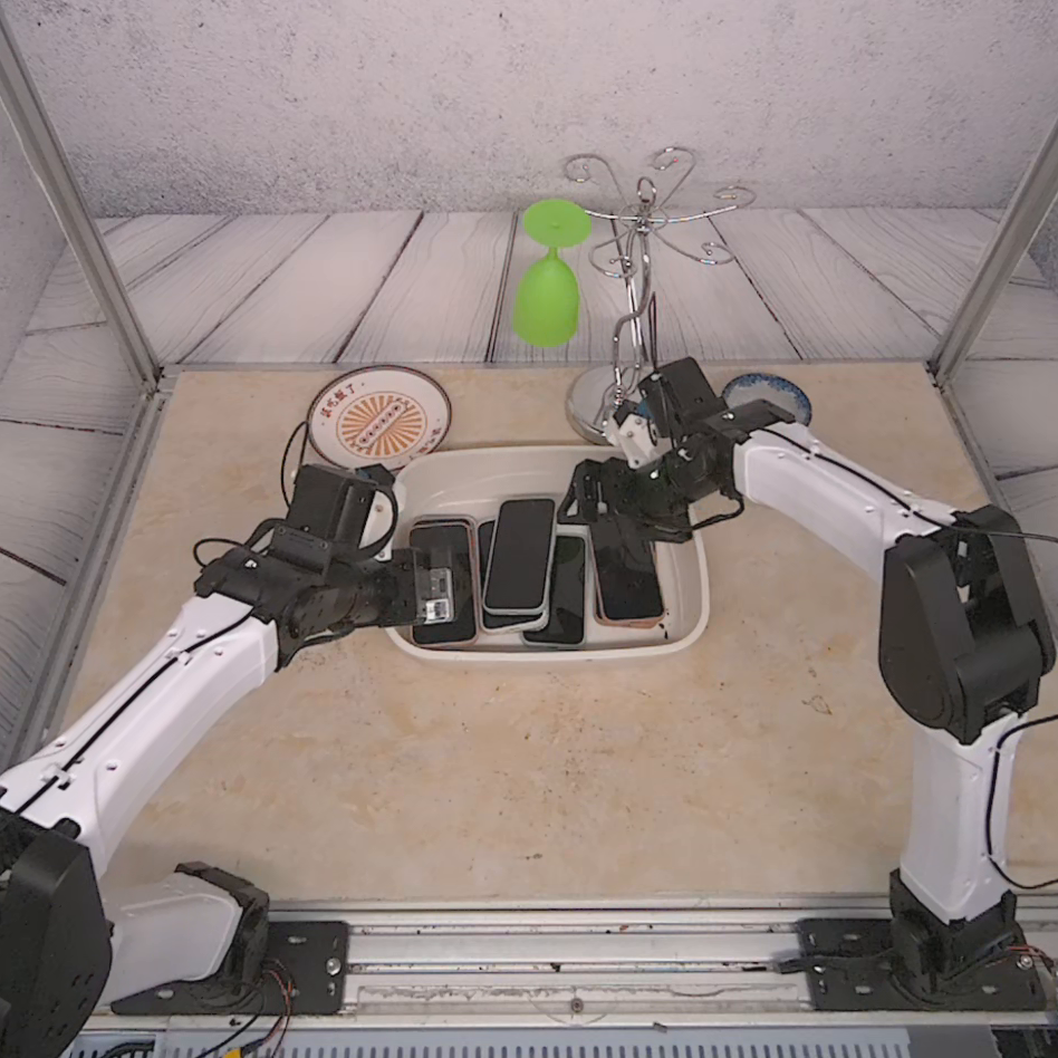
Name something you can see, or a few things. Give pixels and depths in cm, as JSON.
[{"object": "aluminium base rail", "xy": [644, 967], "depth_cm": 76.1}, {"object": "green plastic wine glass", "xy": [546, 313], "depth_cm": 99.7}]
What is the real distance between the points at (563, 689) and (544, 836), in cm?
15.2
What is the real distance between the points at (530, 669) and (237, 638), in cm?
45.9
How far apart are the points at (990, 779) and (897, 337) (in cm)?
80.2
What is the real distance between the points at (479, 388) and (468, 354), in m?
0.071
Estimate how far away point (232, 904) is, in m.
0.636
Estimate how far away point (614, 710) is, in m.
0.908
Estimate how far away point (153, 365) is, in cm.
125.8
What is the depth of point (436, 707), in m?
0.908
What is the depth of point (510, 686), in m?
0.923
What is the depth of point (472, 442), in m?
1.144
